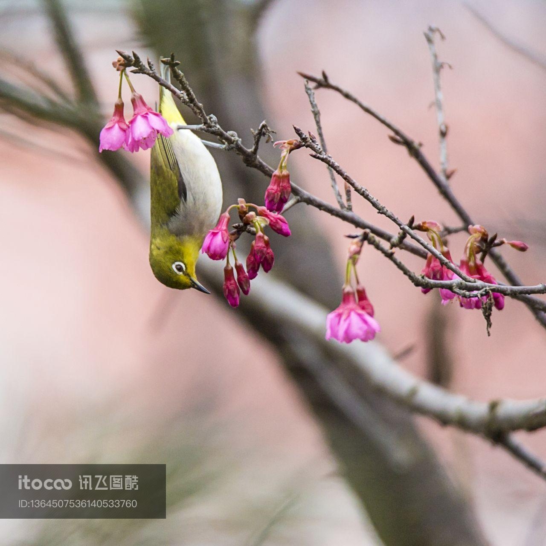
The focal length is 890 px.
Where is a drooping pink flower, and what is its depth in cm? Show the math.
Position in the image: (434, 262)
Edge pixels: (429, 220), (444, 304)
Apparent size = √((444 - 429)² + (304 - 220)²) = 85 px
Real size ≈ 3.5 cm
Distance = focal length · real size / apparent size = 890 · 3.5 / 85 = 36.6 cm
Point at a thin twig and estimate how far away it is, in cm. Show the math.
Position in the image: (438, 97)
Edge pixels: (432, 27), (446, 181)
Apparent size = √((446 - 432)² + (181 - 27)²) = 155 px
Real size ≈ 7.9 cm
Distance = focal length · real size / apparent size = 890 · 7.9 / 155 = 45.4 cm
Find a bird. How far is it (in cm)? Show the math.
Position in the image: (181, 199)
Edge pixels: (164, 66), (181, 289)
Apparent size = √((181 - 164)² + (289 - 66)²) = 224 px
Real size ≈ 11.3 cm
Distance = focal length · real size / apparent size = 890 · 11.3 / 224 = 44.9 cm
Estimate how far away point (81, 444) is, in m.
0.565
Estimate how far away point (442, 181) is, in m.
0.442
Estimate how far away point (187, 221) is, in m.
0.465
